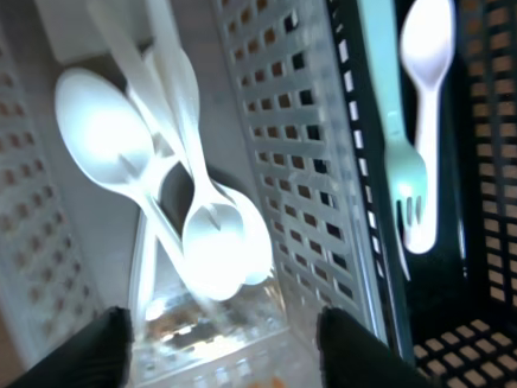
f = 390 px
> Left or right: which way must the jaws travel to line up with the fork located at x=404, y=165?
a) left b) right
b)
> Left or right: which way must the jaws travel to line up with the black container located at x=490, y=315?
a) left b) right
b)
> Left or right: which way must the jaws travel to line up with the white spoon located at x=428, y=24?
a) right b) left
a)
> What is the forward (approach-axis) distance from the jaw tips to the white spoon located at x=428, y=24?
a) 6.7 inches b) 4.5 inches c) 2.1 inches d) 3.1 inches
a)
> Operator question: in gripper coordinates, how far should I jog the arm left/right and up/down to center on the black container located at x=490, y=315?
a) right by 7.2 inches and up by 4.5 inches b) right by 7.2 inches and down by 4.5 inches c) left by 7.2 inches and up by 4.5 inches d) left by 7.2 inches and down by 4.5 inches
b)
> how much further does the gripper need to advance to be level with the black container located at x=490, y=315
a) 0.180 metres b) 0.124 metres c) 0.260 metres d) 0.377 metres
b)
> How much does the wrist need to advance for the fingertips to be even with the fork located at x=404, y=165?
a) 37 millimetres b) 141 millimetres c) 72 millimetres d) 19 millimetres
b)
